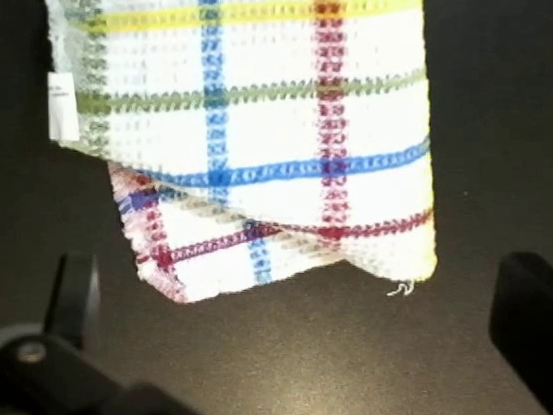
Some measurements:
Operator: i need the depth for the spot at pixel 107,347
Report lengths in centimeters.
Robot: roughly 31.9 centimeters
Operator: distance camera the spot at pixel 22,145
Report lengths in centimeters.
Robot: roughly 27.3 centimeters
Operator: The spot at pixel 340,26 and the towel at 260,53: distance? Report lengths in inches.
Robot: roughly 1.1 inches
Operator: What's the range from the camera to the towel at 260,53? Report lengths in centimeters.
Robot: roughly 26.7 centimeters
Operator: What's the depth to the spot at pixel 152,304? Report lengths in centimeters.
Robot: roughly 31.6 centimeters
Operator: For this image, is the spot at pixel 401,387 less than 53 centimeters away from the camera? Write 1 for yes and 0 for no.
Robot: 1
